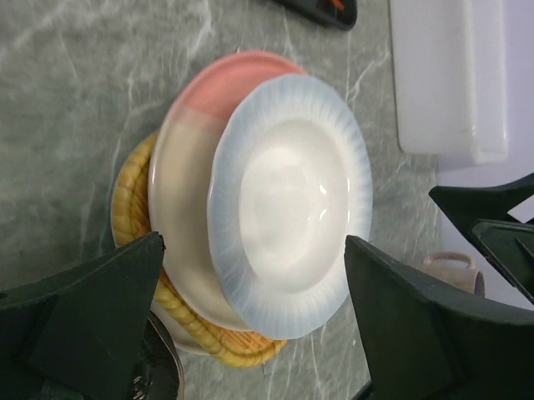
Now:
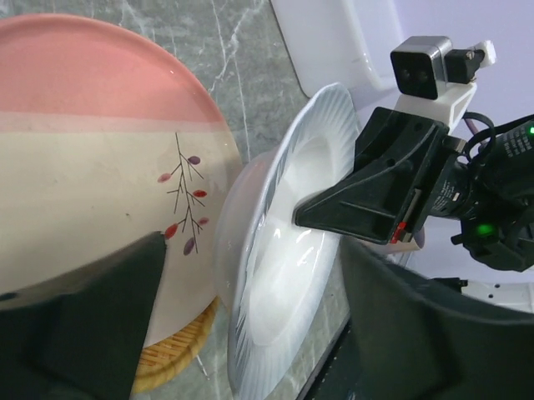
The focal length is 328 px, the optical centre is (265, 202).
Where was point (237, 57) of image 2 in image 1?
[356, 101]
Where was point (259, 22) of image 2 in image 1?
[379, 74]
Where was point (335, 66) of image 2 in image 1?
[439, 130]
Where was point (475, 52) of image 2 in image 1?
moved
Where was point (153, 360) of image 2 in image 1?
[247, 344]
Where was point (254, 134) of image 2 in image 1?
hidden
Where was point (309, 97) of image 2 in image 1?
[403, 151]
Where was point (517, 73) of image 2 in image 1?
out of view
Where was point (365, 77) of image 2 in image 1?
[467, 148]
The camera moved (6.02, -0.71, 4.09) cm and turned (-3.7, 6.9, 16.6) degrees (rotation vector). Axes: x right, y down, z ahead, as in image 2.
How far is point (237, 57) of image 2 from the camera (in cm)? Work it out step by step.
In image 1: (356, 101)
Lens distortion: small
Corrected for the turn = (356, 101) rotated by (3.7, -6.9, -16.6) degrees = (281, 63)
Shift in x = 281 - 237 = 44 px
Pixels from centre = 281 - 265 = 16 px
Depth = (focal length × move right - pixels from centre × move ahead) / shift = (328 × 6.02 - 16 × 4.09) / 44 = (1974.56 - 65.44) / 44 = 1909.12 / 44 = 43.4 cm
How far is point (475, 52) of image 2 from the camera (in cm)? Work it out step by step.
In image 1: it moved, so can't triangulate
Depth by eye ≈ 23.2 cm
